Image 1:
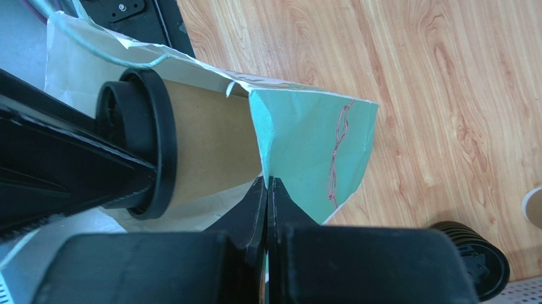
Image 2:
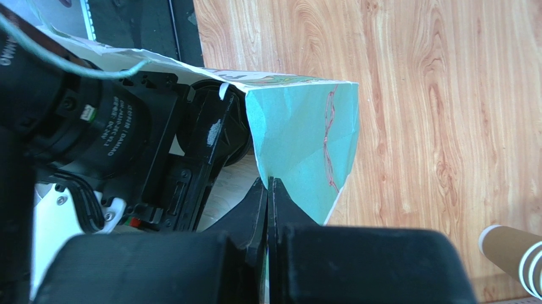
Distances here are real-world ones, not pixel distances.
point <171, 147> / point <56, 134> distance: 7.0 cm
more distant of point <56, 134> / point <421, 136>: point <421, 136>
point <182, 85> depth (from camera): 17.6 cm
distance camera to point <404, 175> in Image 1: 43.3 cm
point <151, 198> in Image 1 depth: 13.8 cm
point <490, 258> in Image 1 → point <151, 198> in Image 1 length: 44.2 cm
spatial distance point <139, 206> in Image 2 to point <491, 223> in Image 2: 56.5 cm
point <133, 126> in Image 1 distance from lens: 12.8 cm
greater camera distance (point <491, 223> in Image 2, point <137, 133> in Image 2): point <491, 223> in Image 2
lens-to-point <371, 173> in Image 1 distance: 43.8 cm
